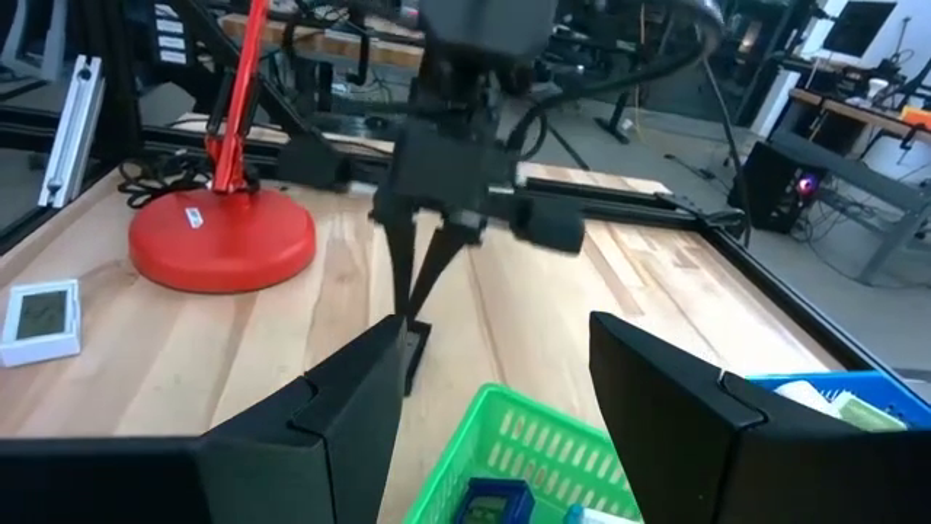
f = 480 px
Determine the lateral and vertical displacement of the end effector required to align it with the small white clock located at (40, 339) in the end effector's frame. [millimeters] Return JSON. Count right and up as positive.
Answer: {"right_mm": -265, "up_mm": -90}
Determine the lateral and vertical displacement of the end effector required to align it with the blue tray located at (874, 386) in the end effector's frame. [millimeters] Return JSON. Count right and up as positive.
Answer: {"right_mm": 289, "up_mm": -152}
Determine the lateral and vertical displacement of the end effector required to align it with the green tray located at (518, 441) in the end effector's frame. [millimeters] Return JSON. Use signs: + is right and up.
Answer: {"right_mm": 20, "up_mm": -134}
